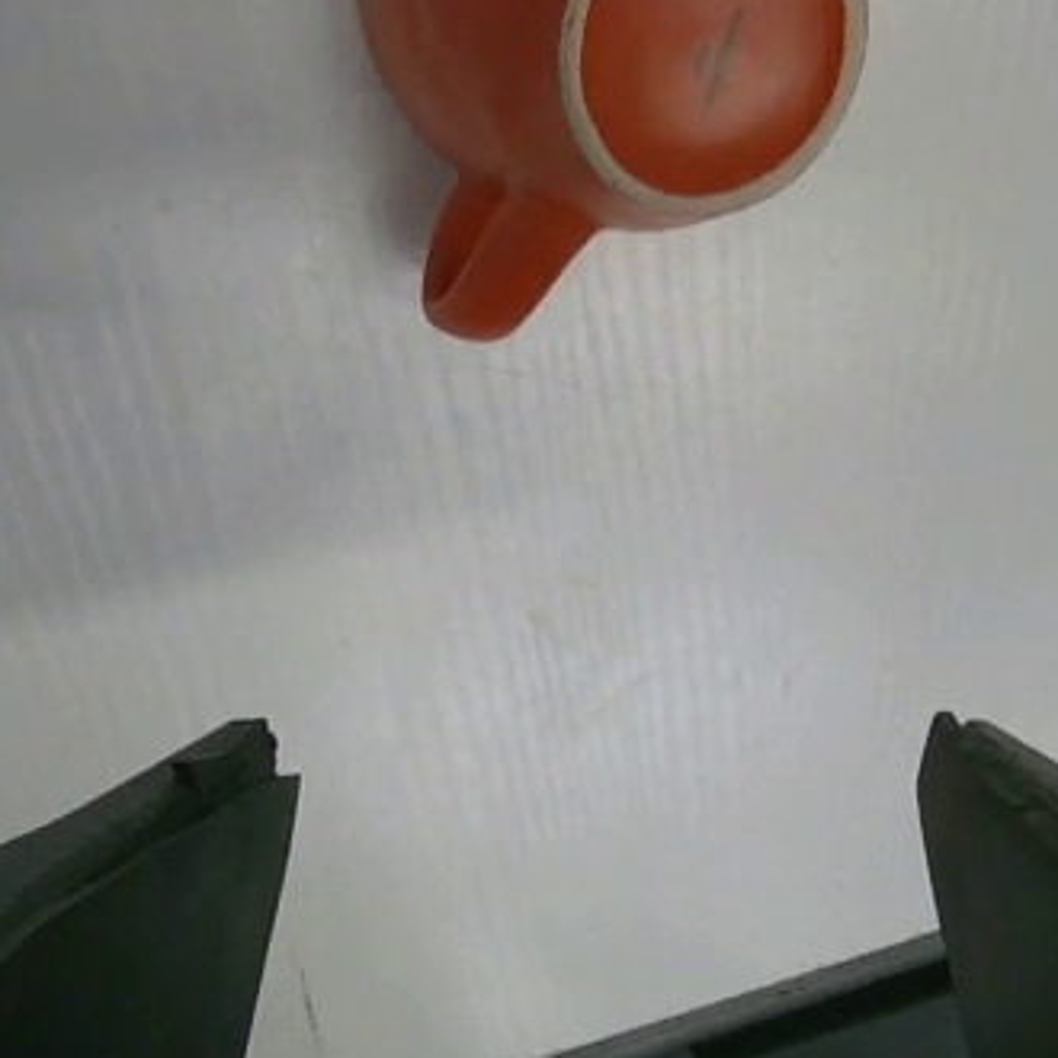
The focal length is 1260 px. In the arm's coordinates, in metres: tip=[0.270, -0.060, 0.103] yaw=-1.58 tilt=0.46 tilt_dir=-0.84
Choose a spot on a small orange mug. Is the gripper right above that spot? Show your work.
Small orange mug: pixel (617, 14)
Going straight down, the gripper lands at: (438, 441)
Gap right in the image ≈ 0.013 m
Gap up in the image ≈ 0.075 m
Image right, in the arm's axes = (cos(yaw), sin(yaw)) = (cos(-1.58), sin(-1.58)) = (-0.009, -1.000)
Image up, in the arm's axes = (-sin(yaw), cos(yaw)) = (1.000, -0.009)
Move = gap right * image right + gap up * image up = 0.013 * (-0.009, -1.000) + 0.075 * (1.000, -0.009) = (0.075, -0.014) m
Goal = tip + move = (0.270, -0.060) + (0.075, -0.014) = (0.345, -0.074) m
Length of the move = sqrt(0.075^2 + (-0.014)^2) = 0.076 m
Lined up (within 0.02 m)? 0.076 >= 0.02, so no
